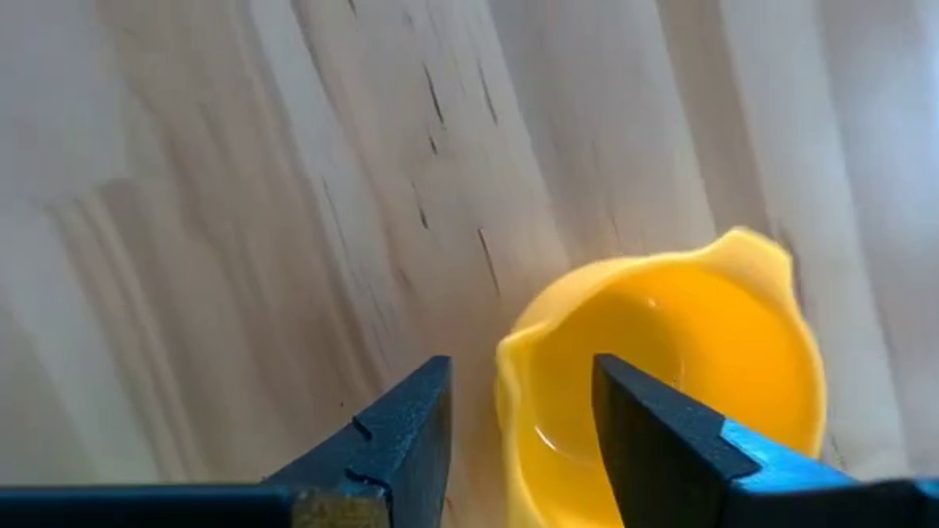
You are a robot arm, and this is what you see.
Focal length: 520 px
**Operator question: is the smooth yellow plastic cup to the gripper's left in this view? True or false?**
False

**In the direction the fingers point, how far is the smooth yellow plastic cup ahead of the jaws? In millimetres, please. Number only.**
29

